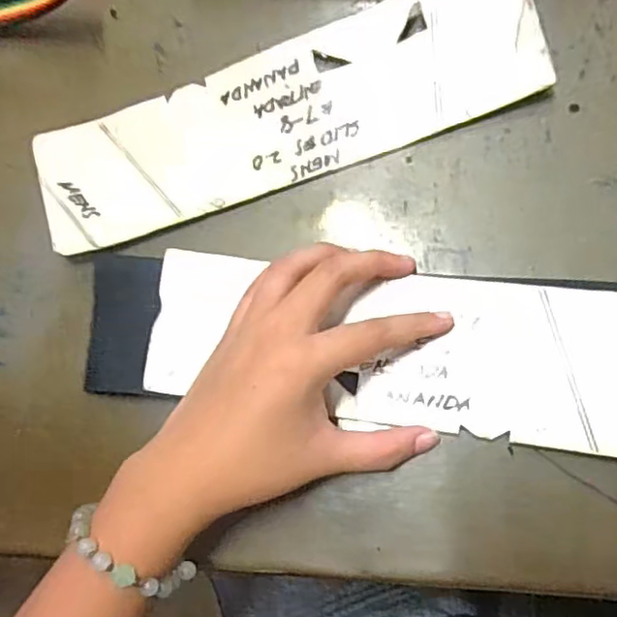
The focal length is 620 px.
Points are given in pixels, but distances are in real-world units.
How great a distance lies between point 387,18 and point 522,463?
24.0 centimetres

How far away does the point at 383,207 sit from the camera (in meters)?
0.333

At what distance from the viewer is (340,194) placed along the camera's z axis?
0.339 m

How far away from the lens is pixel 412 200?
1.086 ft

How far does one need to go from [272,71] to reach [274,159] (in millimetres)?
49

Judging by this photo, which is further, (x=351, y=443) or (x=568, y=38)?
(x=568, y=38)

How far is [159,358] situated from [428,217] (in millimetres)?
158

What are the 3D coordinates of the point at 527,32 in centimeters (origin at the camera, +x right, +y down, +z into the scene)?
(10.9, -13.2, 32.4)

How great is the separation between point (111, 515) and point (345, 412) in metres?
0.120

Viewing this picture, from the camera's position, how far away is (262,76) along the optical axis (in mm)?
358

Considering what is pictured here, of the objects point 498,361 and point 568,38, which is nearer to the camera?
point 498,361

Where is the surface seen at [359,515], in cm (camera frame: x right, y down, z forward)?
(2.6, 10.7, 30.0)

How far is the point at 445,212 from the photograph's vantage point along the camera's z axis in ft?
1.070

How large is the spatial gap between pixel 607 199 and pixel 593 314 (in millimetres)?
61

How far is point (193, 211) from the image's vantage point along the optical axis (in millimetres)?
346

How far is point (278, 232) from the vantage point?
336 millimetres

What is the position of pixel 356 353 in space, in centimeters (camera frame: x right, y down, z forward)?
(2.2, 2.2, 27.5)

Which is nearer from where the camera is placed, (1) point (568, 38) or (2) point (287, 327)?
(2) point (287, 327)

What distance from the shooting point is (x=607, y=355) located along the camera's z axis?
0.934ft

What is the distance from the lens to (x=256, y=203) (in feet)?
1.128

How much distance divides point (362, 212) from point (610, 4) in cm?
16.3
